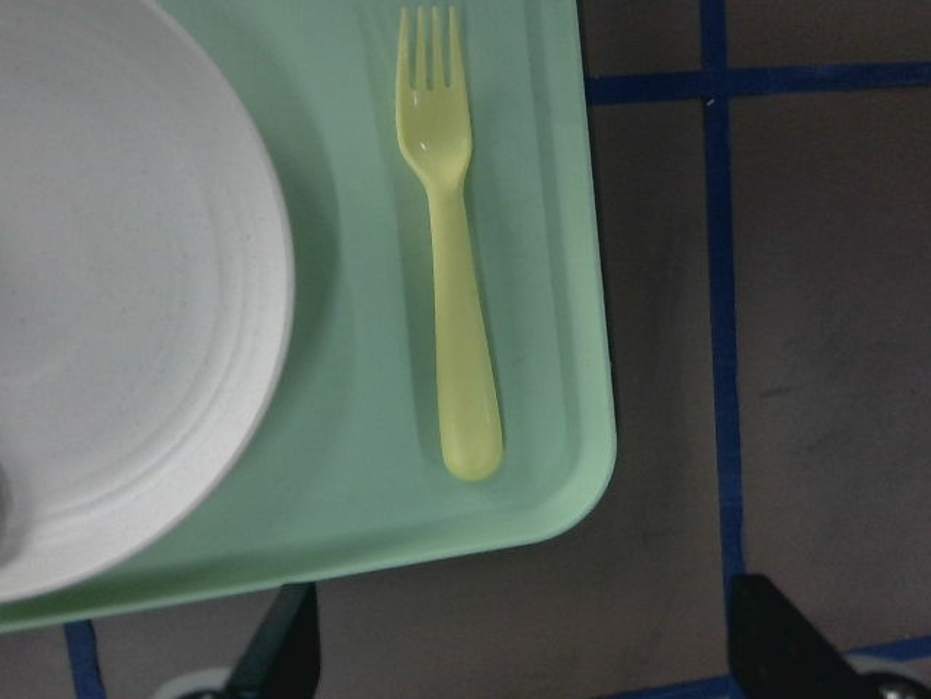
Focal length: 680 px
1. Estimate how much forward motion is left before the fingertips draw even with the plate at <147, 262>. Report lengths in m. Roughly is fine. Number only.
0.07
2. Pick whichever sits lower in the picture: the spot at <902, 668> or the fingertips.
the spot at <902, 668>
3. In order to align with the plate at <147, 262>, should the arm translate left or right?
left
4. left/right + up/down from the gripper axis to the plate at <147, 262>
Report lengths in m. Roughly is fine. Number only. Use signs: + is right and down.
[-0.12, -0.08]
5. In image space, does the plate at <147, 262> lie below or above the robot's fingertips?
above
